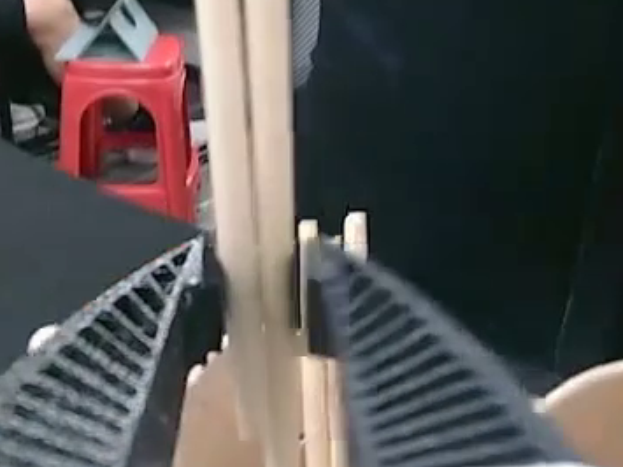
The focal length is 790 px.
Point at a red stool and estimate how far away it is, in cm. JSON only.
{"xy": [92, 79], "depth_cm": 161.2}
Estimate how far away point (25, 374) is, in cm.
9.7
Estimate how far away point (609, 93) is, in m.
0.499
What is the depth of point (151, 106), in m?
1.620
